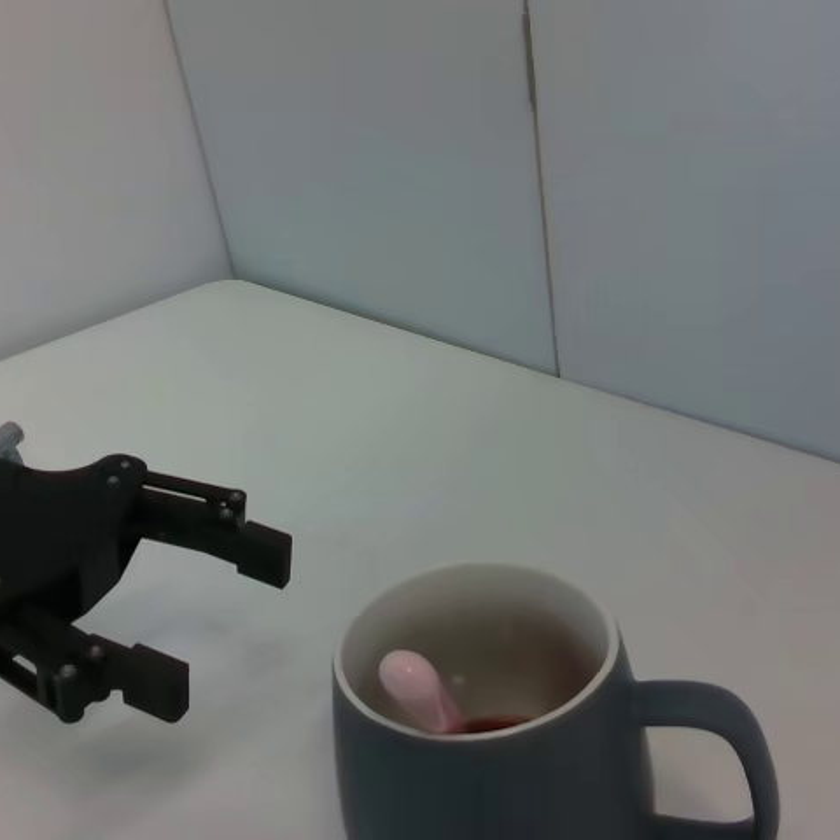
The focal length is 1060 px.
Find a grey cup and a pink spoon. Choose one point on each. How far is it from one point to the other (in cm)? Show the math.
Grey cup: pixel (531, 648), depth ≈ 32.3 cm
Pink spoon: pixel (410, 678), depth ≈ 31.1 cm
Offset in the image plane ≈ 3.8 cm
Depth offset = 32.3 − 31.1 = 1.2 cm
Straight-line distance = √(offset in the image plane² + depth offset²) = √(3.8² + 1.2²) = 4.0 cm
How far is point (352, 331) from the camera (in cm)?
76.8
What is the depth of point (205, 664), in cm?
45.0
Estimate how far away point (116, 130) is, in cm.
84.5
